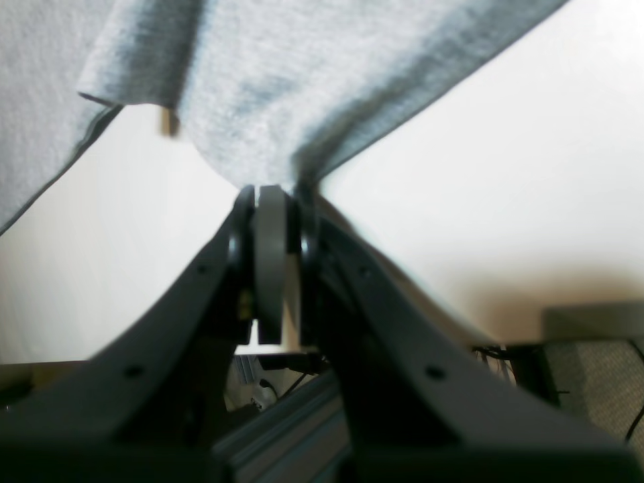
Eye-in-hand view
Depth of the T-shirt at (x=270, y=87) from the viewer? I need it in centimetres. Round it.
12
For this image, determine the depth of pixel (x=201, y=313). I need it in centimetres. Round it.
7
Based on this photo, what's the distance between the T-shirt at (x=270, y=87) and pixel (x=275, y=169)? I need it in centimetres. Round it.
3
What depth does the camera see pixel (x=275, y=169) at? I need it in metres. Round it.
0.12
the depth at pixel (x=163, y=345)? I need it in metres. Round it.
0.06
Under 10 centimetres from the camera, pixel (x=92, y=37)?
No.
